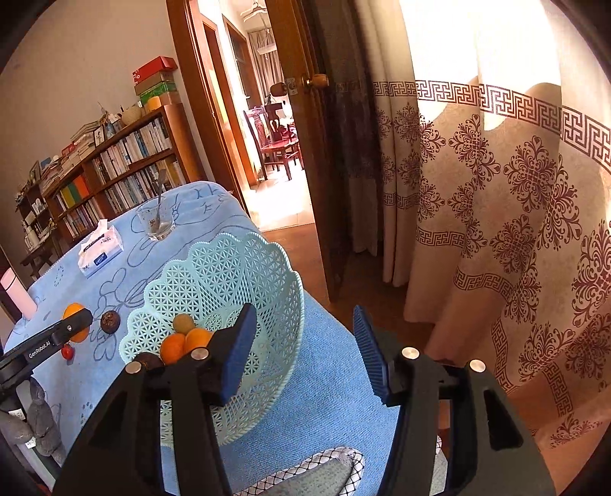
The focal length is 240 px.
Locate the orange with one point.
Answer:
(72, 310)

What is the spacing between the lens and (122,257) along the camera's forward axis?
39.6 cm

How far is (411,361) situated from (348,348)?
12.3cm

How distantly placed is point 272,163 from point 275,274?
2.84m

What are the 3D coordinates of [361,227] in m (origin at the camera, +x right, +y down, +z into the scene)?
(0.294, -0.110, 1.152)

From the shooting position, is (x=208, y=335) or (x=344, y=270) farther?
(x=344, y=270)

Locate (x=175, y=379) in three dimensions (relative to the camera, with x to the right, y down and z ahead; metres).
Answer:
(-0.042, 0.043, 0.061)

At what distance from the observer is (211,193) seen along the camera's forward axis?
21.32 inches

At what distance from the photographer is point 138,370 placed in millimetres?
62

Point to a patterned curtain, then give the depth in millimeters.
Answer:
[496,210], 324 millimeters

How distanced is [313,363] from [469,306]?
51.7 cm

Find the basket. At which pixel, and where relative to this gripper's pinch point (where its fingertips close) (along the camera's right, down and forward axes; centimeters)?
[267,289], offset (-3.5, 0.2, 9.3)

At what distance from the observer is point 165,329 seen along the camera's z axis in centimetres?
22.8

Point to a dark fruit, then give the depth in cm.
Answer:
(149, 361), 17.1 cm

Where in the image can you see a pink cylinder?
[16, 293]

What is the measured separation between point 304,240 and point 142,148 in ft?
4.09

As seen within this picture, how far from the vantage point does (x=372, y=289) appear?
1074 millimetres

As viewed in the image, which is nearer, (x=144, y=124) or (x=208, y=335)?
(x=208, y=335)

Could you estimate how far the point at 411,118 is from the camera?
0.59 metres

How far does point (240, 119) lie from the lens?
2227 mm

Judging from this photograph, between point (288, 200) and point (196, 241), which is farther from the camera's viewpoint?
point (288, 200)

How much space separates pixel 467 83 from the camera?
1.020 feet
